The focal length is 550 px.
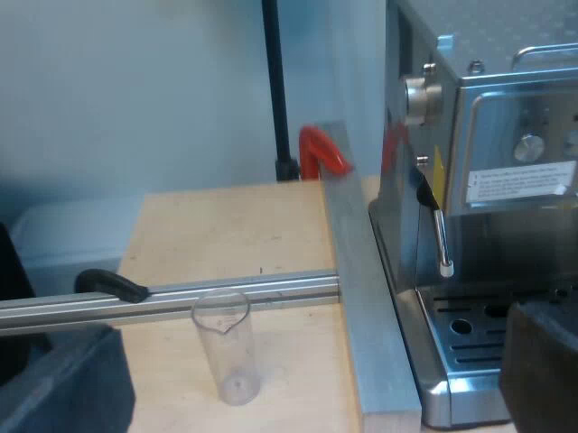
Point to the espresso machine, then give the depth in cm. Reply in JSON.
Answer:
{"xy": [488, 135], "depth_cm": 34.8}

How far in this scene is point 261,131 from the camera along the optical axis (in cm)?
132.5

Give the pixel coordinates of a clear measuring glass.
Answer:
[230,347]

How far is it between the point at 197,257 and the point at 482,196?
437mm

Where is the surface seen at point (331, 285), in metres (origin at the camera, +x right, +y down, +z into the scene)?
(0.041, 0.063, 0.623)

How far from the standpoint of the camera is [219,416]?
525mm

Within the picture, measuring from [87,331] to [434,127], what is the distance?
12.71 inches

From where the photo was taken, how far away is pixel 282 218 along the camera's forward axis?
782mm

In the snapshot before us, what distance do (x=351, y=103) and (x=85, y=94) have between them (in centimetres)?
61.4

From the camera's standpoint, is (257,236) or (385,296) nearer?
(385,296)

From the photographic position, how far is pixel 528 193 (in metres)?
0.377

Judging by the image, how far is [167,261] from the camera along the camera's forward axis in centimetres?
72.0

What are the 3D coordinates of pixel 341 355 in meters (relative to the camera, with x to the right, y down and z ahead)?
(0.048, 0.132, 0.574)

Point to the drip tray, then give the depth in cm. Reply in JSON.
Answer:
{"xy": [470, 329], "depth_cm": 51.6}

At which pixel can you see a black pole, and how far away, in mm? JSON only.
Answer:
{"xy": [275, 90], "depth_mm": 996}

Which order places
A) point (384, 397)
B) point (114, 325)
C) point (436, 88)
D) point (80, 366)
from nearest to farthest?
point (80, 366), point (436, 88), point (384, 397), point (114, 325)

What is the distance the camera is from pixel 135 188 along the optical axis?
4.644 ft

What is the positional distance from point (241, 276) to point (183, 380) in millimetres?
163

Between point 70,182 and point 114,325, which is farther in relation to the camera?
point 70,182

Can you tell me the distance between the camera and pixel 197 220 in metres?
0.791

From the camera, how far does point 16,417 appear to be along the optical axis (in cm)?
8.2

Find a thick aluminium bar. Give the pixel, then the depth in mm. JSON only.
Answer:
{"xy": [361, 298], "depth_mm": 567}

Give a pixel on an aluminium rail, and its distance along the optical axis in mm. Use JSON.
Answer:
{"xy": [289, 288], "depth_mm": 623}
